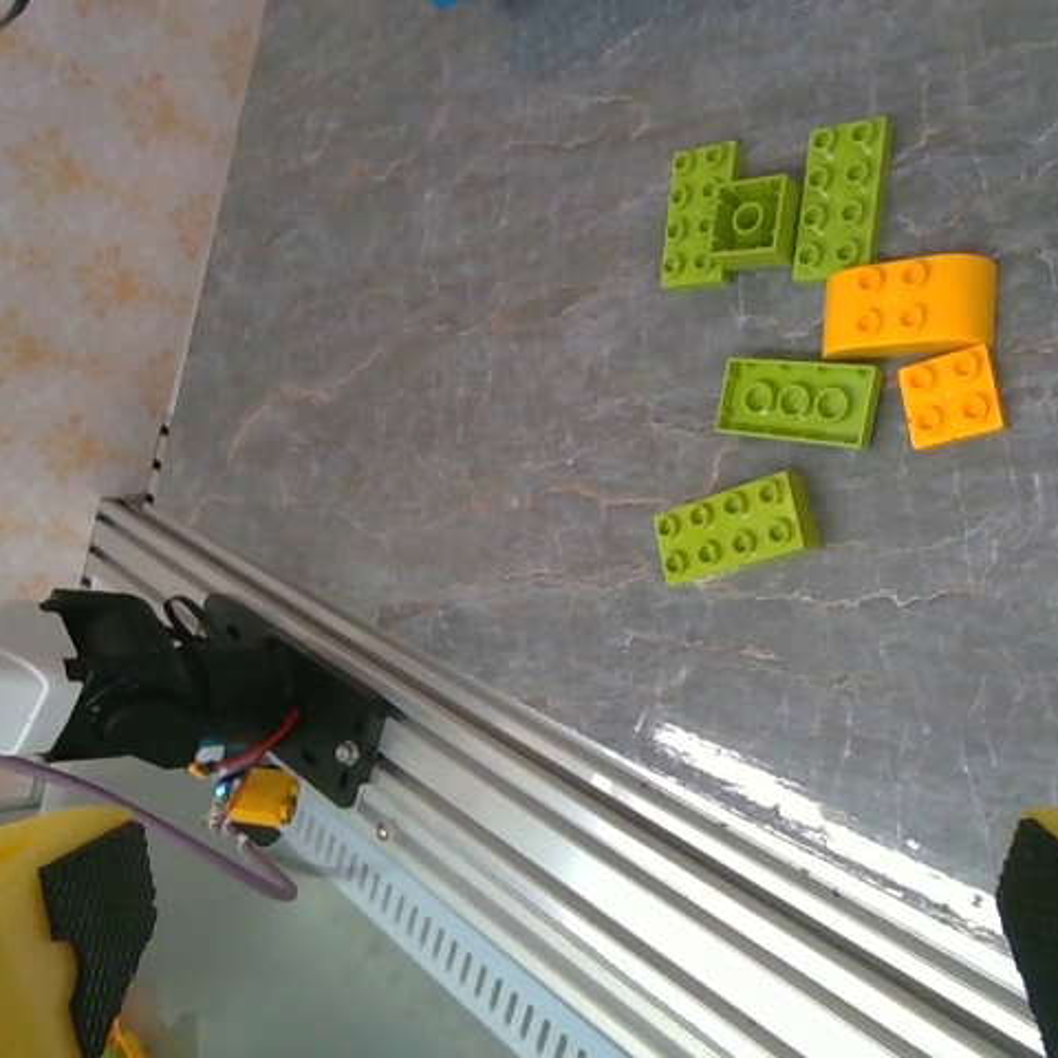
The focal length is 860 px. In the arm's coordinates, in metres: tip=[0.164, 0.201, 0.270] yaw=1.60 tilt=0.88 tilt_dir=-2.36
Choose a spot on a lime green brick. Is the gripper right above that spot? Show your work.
Lime green brick: pixel (754, 523)
Going straight down, the gripper lands at: (1051, 710)
Offset right in the picture: about -0.097 m
Offset up in the picture: about 0.070 m
Picture right, in the arm's axes = (cos(yaw), sin(yaw)) = (cos(1.60), sin(1.60)) = (-0.029, 1.000)
Picture up, in the arm's axes = (-sin(yaw), cos(yaw)) = (-1.000, -0.029)
Move = offset right * picture right + offset up * picture up = -0.097 * (-0.029, 1.000) + 0.070 * (-1.000, -0.029) = (-0.067, -0.099) m
Target = tip + move = (0.164, 0.201) + (-0.067, -0.099) = (0.097, 0.102) m
Length of the move = sqrt((-0.067)^2 + (-0.099)^2) = 0.120 m
Lined up (within 0.02 m)? 0.120 >= 0.02, so no
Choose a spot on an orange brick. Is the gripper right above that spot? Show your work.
Orange brick: pixel (907, 307)
Going straight down, the gripper lands at: (1051, 710)
Offset right in the picture: about -0.032 m
Offset up in the picture: about 0.143 m
Picture right, in the arm's axes = (cos(yaw), sin(yaw)) = (cos(1.60), sin(1.60)) = (-0.029, 1.000)
Picture up, in the arm's axes = (-sin(yaw), cos(yaw)) = (-1.000, -0.029)
Move = offset right * picture right + offset up * picture up = -0.032 * (-0.029, 1.000) + 0.143 * (-1.000, -0.029) = (-0.142, -0.036) m
Target = tip + move = (0.164, 0.201) + (-0.142, -0.036) = (0.022, 0.165) m
Length of the move = sqrt((-0.142)^2 + (-0.036)^2) = 0.146 m
Lined up (within 0.02 m)? 0.146 >= 0.02, so no
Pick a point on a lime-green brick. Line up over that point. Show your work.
Lime-green brick: pixel (702, 170)
Going straight down, the gripper lands at: (1051, 710)
Offset right in the picture: about -0.121 m
Offset up in the picture: about 0.234 m
Picture right, in the arm's axes = (cos(yaw), sin(yaw)) = (cos(1.60), sin(1.60)) = (-0.029, 1.000)
Picture up, in the arm's axes = (-sin(yaw), cos(yaw)) = (-1.000, -0.029)
Move = offset right * picture right + offset up * picture up = -0.121 * (-0.029, 1.000) + 0.234 * (-1.000, -0.029) = (-0.230, -0.128) m
Target = tip + move = (0.164, 0.201) + (-0.230, -0.128) = (-0.066, 0.073) m
Length of the move = sqrt((-0.230)^2 + (-0.128)^2) = 0.263 m
Already lined up (within 0.02 m)? 0.263 >= 0.02, so no
